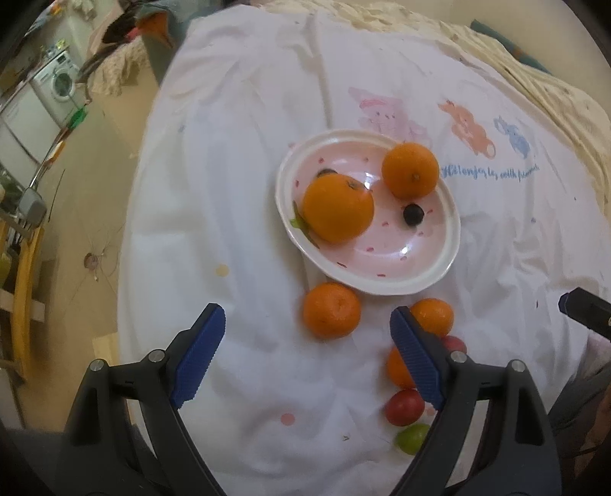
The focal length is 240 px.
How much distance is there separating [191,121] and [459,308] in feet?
1.191

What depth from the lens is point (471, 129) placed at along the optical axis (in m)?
0.308

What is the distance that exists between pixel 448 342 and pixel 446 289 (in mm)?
61

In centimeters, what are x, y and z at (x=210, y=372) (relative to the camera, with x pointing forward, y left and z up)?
(14.4, 7.1, -9.4)

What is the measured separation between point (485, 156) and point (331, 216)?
1.044 ft

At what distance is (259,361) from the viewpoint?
0.159m

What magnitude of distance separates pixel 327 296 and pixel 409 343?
0.291 ft

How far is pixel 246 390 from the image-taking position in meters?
0.143

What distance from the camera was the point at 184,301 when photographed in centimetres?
16.6

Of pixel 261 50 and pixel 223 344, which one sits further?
pixel 261 50

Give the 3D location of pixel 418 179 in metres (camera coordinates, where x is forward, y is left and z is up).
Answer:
(0.211, -0.112, 0.065)

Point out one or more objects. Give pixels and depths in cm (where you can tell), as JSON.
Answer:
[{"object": "pink oval plate", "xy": [412, 282], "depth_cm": 18.9}, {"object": "washing machine", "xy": [57, 82]}]

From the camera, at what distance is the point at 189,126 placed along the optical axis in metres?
0.224

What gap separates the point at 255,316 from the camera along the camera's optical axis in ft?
0.568

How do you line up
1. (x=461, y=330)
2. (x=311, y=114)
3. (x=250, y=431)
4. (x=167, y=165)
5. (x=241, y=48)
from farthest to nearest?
(x=241, y=48), (x=311, y=114), (x=167, y=165), (x=461, y=330), (x=250, y=431)

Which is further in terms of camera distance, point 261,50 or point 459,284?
point 261,50

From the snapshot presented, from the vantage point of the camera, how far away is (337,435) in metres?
0.134

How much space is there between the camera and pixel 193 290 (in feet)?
0.556
